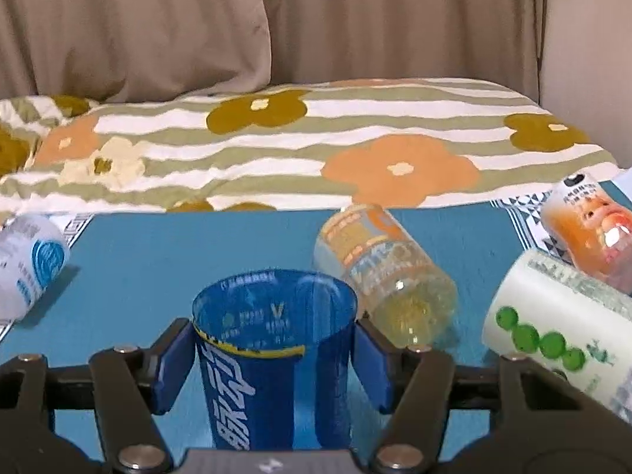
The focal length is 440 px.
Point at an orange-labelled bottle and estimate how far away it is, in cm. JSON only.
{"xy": [381, 270], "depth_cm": 22.0}
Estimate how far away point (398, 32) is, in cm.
128.3
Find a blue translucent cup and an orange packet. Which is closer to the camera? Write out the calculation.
Blue translucent cup: pixel (273, 364), depth ≈ 11.7 cm
Orange packet: pixel (599, 235), depth ≈ 22.2 cm
Comparison: 11.7 < 22.2
Closer: blue translucent cup
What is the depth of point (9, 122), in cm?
128.3
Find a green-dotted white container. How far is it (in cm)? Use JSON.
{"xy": [570, 329], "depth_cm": 16.8}
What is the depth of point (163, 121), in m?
1.157
